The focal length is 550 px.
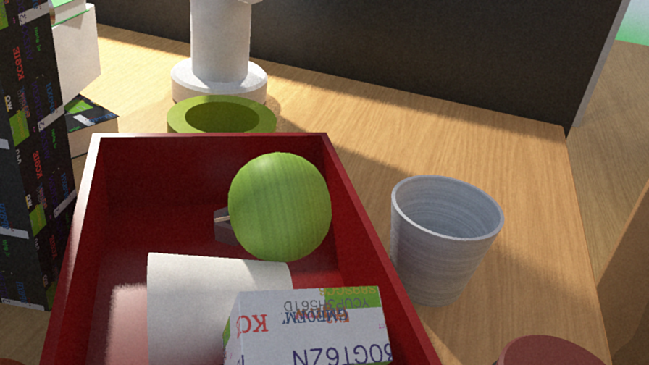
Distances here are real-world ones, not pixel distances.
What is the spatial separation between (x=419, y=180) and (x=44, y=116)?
27.7 centimetres

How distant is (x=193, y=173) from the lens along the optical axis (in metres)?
0.487

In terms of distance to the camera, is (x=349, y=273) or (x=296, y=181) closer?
(x=296, y=181)

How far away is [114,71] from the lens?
74.6cm

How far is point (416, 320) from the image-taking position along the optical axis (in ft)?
1.036

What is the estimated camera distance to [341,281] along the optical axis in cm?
44.2

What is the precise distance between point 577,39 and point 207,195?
521 mm

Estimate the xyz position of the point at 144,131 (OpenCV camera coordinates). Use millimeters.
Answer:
(-203, -58, 616)

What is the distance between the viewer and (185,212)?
494mm

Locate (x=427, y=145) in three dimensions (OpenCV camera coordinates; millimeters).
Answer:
(127, -46, 671)

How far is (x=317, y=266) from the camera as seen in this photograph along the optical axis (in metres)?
0.453

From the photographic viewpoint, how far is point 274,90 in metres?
0.756

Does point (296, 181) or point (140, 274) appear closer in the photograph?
point (296, 181)

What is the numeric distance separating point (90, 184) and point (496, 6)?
1.839ft

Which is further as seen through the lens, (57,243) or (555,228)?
(555,228)

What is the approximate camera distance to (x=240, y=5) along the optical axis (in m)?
0.629

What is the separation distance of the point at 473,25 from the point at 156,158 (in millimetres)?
476
